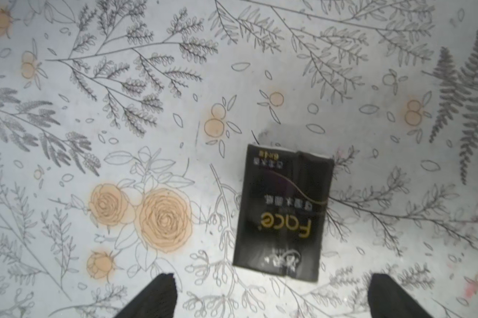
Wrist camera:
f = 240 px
<question>To slide the worktop at (41, 127) toward the black packet at (283, 213), which way do I push it, left or right, from the camera's view?
A: left B: right</question>
<answer>B</answer>
<question>If you index the photo as a matrix with rows counted from the top, does the worktop at (41, 127) sit in a later row than the black packet at (283, 213)?
A: yes B: no</question>
<answer>B</answer>
<question>With the camera turning rightward, would whatever is at the centre of the current view leave the shot later or earlier than the worktop at (41, 127)?
A: earlier B: later</question>
<answer>B</answer>
